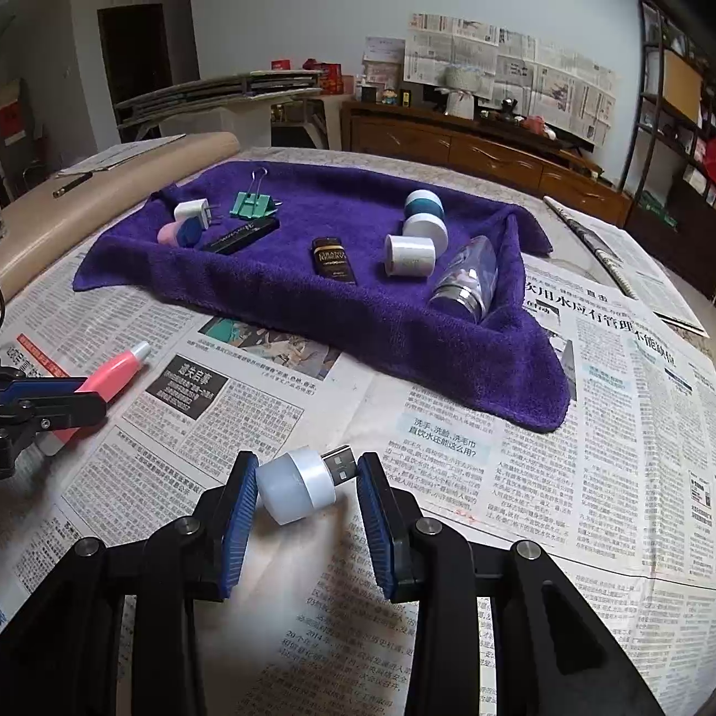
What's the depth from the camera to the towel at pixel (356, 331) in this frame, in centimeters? It's 17.6 cm away.
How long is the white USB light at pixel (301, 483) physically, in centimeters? It's about 3.8 cm long.
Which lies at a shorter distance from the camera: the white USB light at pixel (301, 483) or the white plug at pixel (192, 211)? The white USB light, I think.
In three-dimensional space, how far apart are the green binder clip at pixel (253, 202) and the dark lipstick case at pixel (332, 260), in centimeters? Around 13.1 cm.
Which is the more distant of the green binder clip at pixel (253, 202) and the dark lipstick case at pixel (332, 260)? The green binder clip is further.
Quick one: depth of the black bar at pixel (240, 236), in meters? About 0.258 m.
